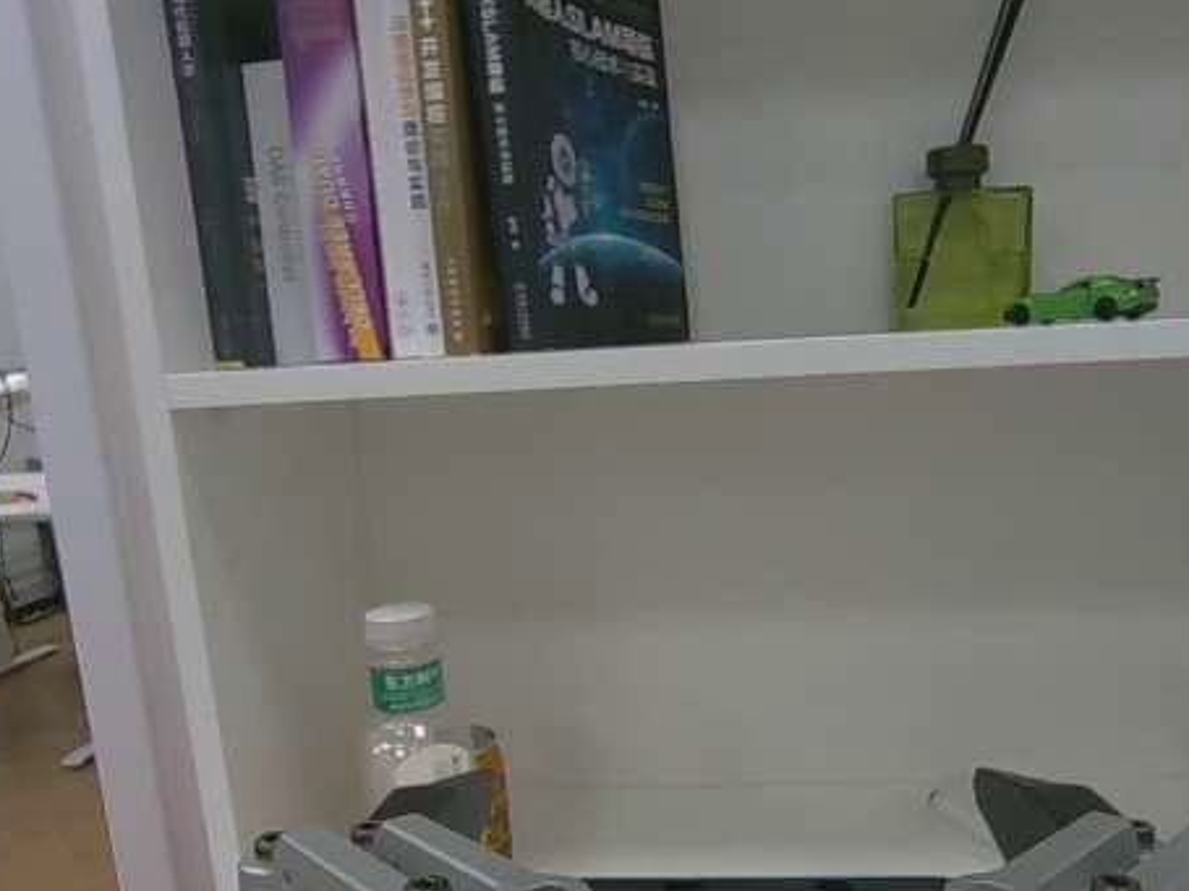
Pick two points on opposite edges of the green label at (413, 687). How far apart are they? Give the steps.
True span ≈ 3.7 cm
Edges: (372, 687), (442, 687)
Span in the image = 442 − 372 = 70 px
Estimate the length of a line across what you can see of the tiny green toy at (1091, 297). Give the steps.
True span ≈ 6.8 cm
Edges: (1017, 302), (1158, 294)
Span in the image = √((1158 − 1017)² + (302 − 294)²) = 141 px
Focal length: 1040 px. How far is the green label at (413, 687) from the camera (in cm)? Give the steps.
Distance = focal length × true span ÷ span in the image = 1040 × 3.7 ÷ 70 = 55.0 cm
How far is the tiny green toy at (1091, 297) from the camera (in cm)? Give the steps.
Distance = focal length × true span ÷ span in the image = 1040 × 6.8 ÷ 141 = 50.2 cm
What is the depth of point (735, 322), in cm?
69.4
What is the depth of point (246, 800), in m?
0.56
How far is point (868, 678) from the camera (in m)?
0.74
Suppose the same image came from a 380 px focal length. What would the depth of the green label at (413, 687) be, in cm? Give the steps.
Distance = focal length × true span ÷ span in the image = 380 × 3.7 ÷ 70 = 20.1 cm
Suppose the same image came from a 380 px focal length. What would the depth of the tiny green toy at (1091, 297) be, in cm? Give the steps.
Distance = focal length × true span ÷ span in the image = 380 × 6.8 ÷ 141 = 18.3 cm
